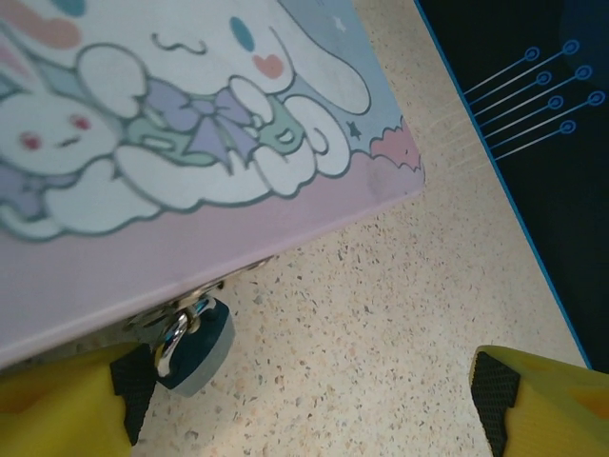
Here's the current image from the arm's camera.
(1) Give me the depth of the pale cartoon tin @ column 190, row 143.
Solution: About 59 millimetres.
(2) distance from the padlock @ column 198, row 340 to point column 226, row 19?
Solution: About 75 millimetres.
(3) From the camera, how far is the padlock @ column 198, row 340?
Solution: About 95 millimetres.
